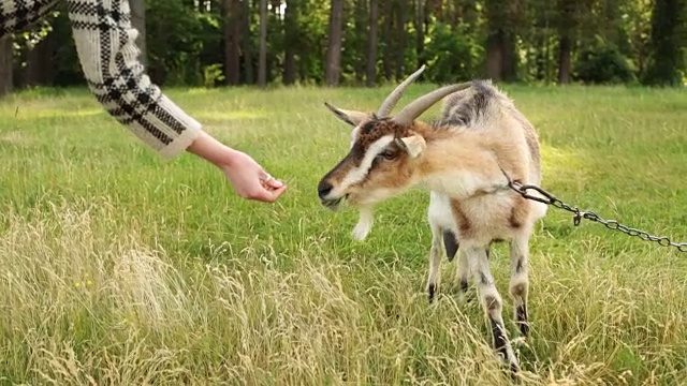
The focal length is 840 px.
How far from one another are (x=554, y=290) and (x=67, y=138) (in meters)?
6.99

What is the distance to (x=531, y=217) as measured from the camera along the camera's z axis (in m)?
3.77

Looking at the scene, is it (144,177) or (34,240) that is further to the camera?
(144,177)

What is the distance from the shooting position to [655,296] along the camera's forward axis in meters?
3.84

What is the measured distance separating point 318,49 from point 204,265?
98.6 ft

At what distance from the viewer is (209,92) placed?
65.1 ft

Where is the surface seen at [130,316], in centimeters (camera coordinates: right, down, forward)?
(-94, 55, 372)

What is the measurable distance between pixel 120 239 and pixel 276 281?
114cm

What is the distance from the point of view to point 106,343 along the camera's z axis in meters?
3.69

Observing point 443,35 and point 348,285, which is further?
point 443,35

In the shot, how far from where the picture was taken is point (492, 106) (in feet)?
12.9

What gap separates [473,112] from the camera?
12.7 ft

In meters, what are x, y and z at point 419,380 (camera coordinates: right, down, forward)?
(0.31, 0.76, 3.40)

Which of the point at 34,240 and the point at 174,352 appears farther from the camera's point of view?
the point at 34,240

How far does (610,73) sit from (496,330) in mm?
29601

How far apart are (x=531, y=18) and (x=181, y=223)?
19493 mm

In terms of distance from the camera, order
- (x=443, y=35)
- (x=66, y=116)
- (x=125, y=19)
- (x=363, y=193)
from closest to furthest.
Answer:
(x=125, y=19)
(x=363, y=193)
(x=66, y=116)
(x=443, y=35)

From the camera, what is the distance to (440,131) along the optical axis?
11.4 ft

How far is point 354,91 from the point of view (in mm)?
18156

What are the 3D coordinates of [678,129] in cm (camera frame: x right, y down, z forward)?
(390, -74, 977)

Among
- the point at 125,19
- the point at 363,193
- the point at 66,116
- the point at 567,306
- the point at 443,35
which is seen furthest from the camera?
the point at 443,35

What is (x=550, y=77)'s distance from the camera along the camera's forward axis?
36.5 m

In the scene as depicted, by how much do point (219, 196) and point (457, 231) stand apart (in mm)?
2862
